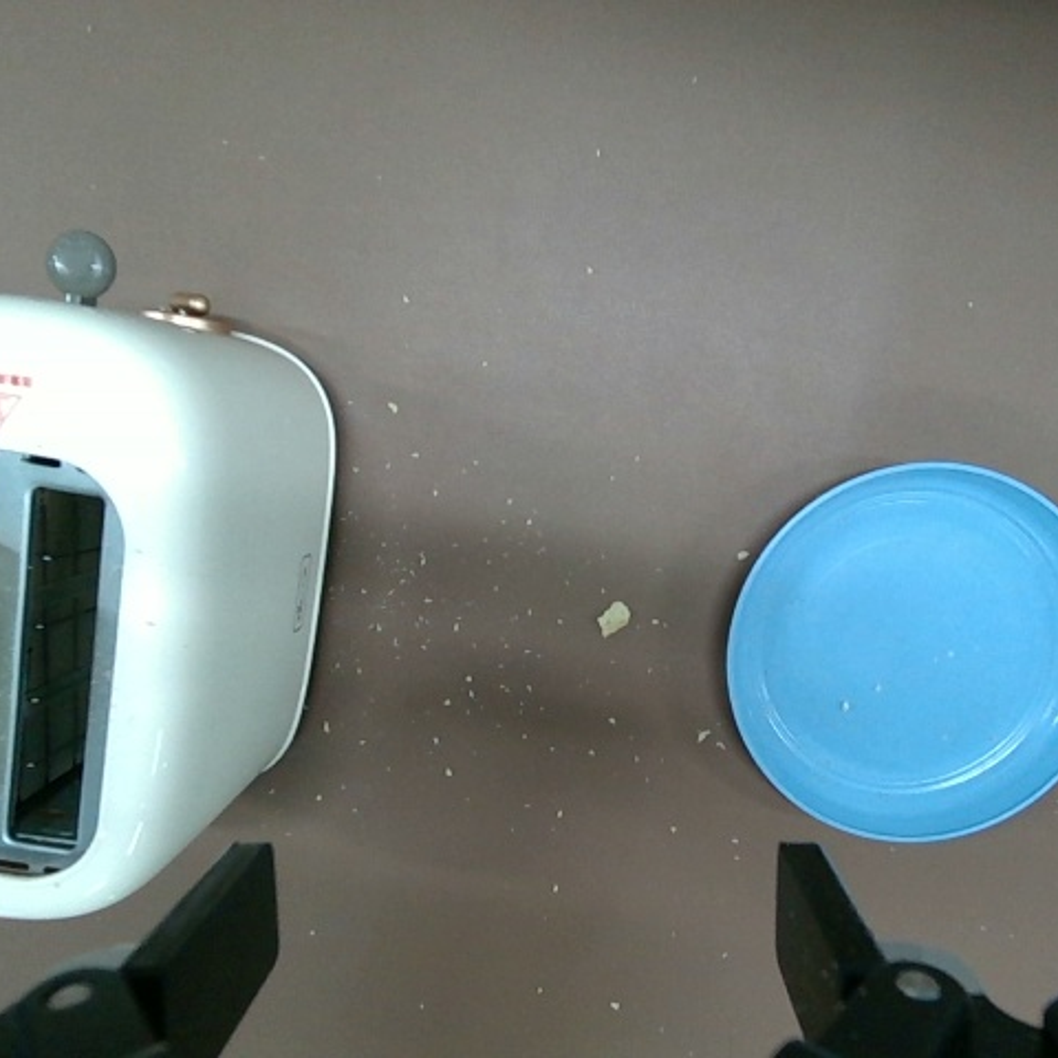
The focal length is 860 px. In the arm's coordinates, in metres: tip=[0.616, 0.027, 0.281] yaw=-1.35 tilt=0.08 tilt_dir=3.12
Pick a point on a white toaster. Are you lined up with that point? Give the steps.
White toaster: at (203, 554)
Where the gripper would land: (573, 568)
Error right in the picture ~ -0.124 m
Error up in the picture ~ 0.038 m
Picture right, in the arm's axes = (cos(yaw), sin(yaw)) = (cos(-1.35), sin(-1.35)) = (0.219, -0.976)
Picture up, in the arm's axes = (-sin(yaw), cos(yaw)) = (0.976, 0.219)
Move = error right * picture right + error up * picture up = -0.124 * (0.219, -0.976) + 0.038 * (0.976, 0.219) = (0.010, 0.129) m
New position = tip + move = (0.616, 0.027) + (0.010, 0.129) = (0.626, 0.156) m
Distance to move = sqrt(0.010**2 + 0.129**2) = 0.129 m
Lined up (within 0.02 m)? 0.129 >= 0.02, so no
